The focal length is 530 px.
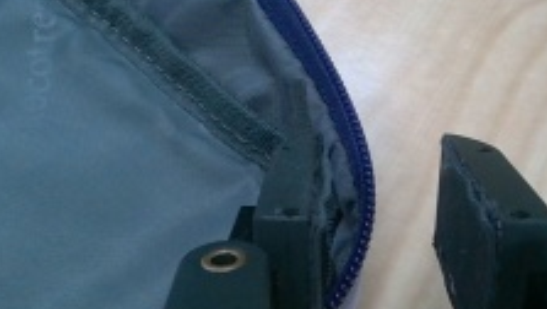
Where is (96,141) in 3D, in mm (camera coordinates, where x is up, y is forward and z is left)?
(3, 131, 40)

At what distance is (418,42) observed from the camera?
0.160 meters

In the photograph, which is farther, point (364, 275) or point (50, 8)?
point (50, 8)

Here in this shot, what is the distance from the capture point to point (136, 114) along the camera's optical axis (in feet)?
0.444

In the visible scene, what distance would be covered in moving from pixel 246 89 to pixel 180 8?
0.105ft

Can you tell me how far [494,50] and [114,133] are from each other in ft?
0.370

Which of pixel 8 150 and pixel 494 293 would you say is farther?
pixel 8 150

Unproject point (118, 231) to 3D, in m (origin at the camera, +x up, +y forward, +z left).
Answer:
(-0.017, 0.119, 0.033)

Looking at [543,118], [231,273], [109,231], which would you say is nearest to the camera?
[231,273]

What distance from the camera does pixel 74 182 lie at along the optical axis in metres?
0.125

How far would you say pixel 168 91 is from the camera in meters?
0.138

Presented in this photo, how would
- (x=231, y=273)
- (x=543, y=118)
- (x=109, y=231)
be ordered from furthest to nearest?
(x=543, y=118) > (x=109, y=231) > (x=231, y=273)

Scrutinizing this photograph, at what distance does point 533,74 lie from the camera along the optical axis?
0.515ft

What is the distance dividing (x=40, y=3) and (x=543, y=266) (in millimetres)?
143

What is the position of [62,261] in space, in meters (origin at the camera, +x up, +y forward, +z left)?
(-0.022, 0.115, 0.043)

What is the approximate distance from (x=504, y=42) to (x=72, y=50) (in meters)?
0.124

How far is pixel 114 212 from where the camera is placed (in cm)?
12.1

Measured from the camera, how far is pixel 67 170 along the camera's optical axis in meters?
0.126

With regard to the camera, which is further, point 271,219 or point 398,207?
point 398,207

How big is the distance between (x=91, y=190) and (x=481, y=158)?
0.275ft

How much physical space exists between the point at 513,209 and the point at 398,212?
0.200ft

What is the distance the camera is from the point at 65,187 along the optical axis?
0.406 ft

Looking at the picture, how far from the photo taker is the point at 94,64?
0.143 metres
